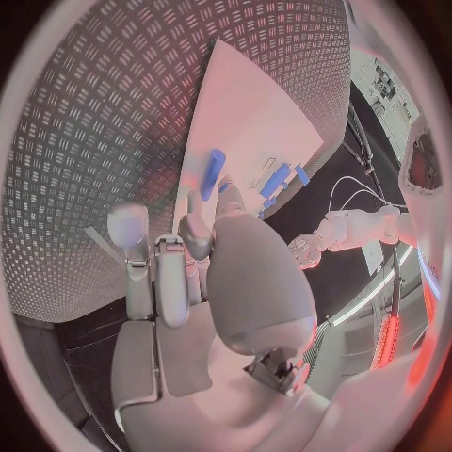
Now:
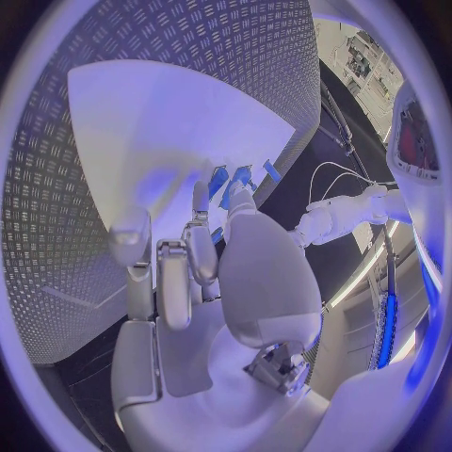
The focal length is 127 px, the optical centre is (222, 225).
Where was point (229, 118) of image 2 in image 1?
[287, 121]
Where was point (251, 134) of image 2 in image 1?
[296, 136]
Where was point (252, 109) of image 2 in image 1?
[301, 118]
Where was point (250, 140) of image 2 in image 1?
[293, 141]
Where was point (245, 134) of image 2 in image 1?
[292, 135]
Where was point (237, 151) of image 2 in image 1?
[284, 148]
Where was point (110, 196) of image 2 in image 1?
[201, 151]
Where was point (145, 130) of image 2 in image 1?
[243, 111]
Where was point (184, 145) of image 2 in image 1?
[258, 132]
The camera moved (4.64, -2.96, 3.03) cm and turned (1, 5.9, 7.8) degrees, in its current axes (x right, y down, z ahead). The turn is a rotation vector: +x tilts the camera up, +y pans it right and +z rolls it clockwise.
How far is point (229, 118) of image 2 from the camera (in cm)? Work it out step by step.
Same point in image 1: (287, 121)
Lens distortion: too large to triangulate
Estimated depth ≈ 10.6 cm
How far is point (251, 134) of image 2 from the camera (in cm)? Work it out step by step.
Same point in image 1: (296, 136)
Lens distortion: too large to triangulate
Estimated depth ≈ 15.0 cm
